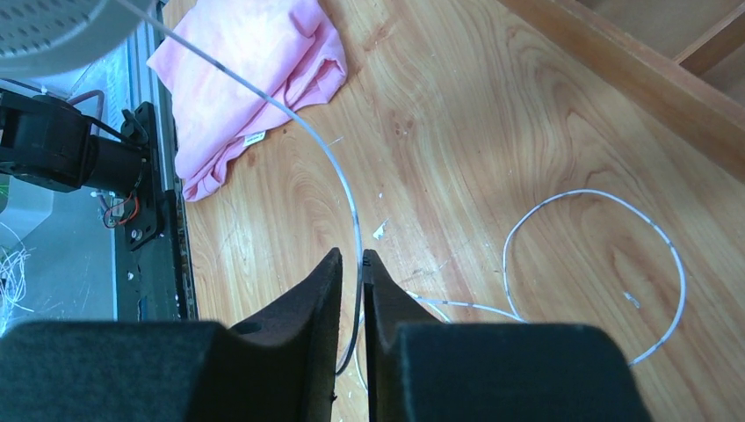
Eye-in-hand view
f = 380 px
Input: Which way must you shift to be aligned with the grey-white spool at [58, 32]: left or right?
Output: Left, as far as I can tell.
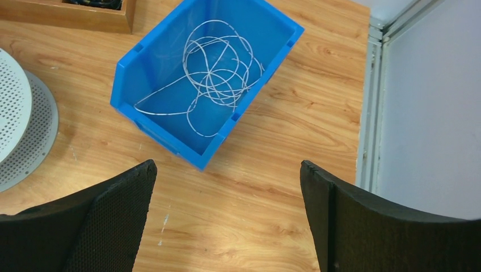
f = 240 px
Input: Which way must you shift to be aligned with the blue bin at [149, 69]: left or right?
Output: Left, as far as I can tell.
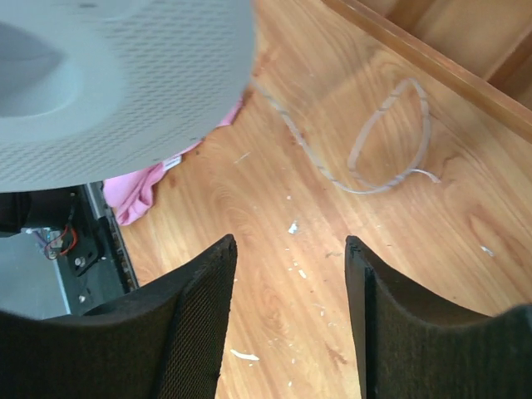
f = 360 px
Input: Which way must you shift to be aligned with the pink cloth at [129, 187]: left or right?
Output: Left, as far as I can tell.
